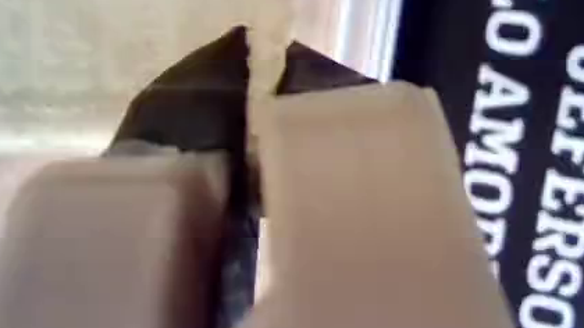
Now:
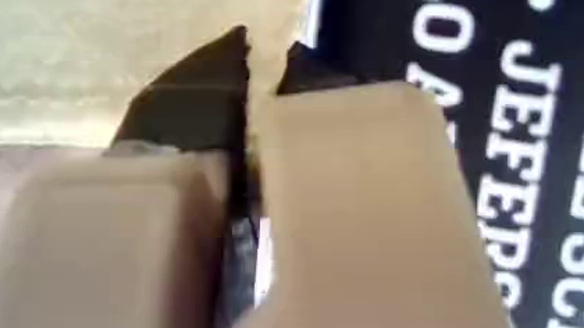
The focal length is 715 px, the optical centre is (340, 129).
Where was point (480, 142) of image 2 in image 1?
[546, 139]
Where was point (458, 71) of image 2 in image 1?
[526, 72]
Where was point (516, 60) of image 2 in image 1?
[581, 63]
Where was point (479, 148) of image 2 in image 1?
[544, 144]
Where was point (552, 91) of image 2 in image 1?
out of view
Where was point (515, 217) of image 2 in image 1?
[577, 210]
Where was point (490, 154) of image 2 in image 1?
[554, 150]
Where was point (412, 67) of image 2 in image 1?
[483, 68]
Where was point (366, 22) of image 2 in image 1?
[442, 28]
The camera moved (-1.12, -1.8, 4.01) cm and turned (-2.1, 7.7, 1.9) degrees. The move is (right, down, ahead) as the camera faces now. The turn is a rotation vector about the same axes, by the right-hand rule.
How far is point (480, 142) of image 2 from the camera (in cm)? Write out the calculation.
Same point in image 1: (546, 139)
Lens distortion: small
Corrected for the turn = (546, 139) rotated by (2.1, -7.7, -1.9) degrees = (445, 108)
Parallax in x = 445 − 480 = -35 px
Pixels from centre = 445 − 340 = 105 px
Depth = (focal length × move right − pixels from centre × move ahead) ÷ parallax = (715 × (-1.12) − 105 × 4.01) ÷ (-35) = (-800.8 − 421.05) ÷ (-35) = -1221.85 ÷ (-35) = 34.9 cm
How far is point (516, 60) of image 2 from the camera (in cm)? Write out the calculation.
Same point in image 1: (581, 63)
Lens distortion: small
Corrected for the turn = (581, 63) rotated by (2.1, -7.7, -1.9) degrees = (476, 33)
Parallax in x = 476 − 516 = -40 px
Pixels from centre = 476 − 340 = 136 px
Depth = (focal length × move right − pixels from centre × move ahead) ÷ parallax = (715 × (-1.12) − 136 × 4.01) ÷ (-40) = (-800.8 − 545.36) ÷ (-40) = -1346.16 ÷ (-40) = 33.7 cm
